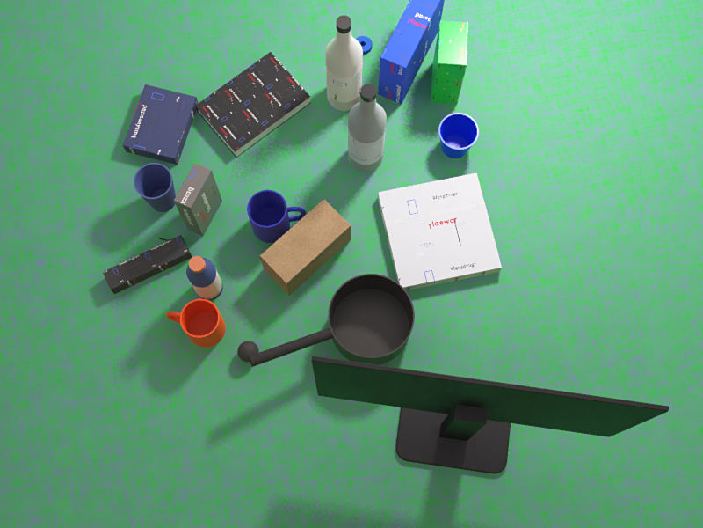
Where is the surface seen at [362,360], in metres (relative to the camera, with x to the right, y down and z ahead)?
(0.022, 0.190, 1.856)

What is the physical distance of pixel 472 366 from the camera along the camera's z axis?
1.91m

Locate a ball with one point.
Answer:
[247, 350]

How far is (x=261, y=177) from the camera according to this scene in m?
2.03

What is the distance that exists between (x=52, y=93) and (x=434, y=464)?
1152 millimetres

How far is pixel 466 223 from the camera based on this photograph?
6.453 feet

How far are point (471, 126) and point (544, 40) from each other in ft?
1.00

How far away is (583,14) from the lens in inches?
84.59

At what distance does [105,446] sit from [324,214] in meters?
0.63

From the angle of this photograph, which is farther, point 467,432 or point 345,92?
point 345,92

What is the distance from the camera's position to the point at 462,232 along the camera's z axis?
1.96m

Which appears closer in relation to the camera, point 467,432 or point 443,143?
point 467,432

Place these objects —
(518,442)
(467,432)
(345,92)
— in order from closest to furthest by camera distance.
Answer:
(467,432) < (518,442) < (345,92)

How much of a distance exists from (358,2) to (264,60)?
0.27 metres

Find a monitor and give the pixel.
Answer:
[471, 411]

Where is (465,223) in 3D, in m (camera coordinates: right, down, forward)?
(0.238, -0.083, 1.967)

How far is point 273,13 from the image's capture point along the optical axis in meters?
2.15

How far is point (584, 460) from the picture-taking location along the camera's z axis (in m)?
1.86

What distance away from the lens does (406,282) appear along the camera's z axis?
6.331 feet
